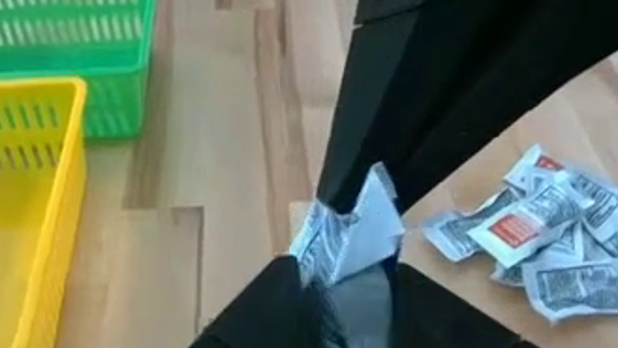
(1) What's the distance between the surface at <457, 153> and the surface at <92, 166>?
A: 14 cm
B: 54 cm
C: 27 cm
Solution: C
(2) the depth at the surface at <126, 151>?
A: 57 cm
B: 34 cm
Solution: B
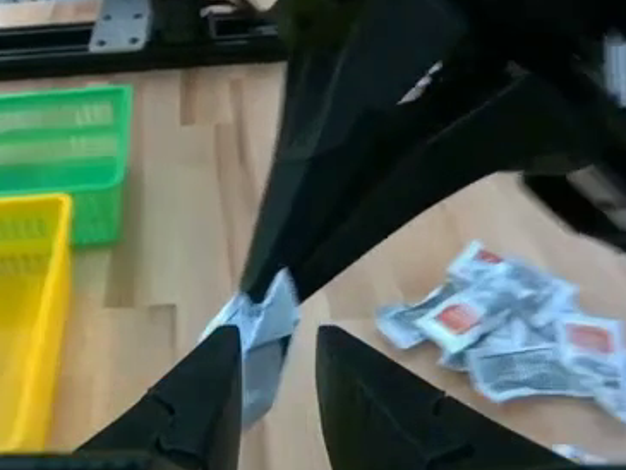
(3) What's the distance between the surface at <364, 124> and the surface at <292, 45>? No need to be exact.
Solution: 4 cm.
(4) the depth at the surface at <565, 83>?
A: 8 cm
B: 14 cm
Solution: B
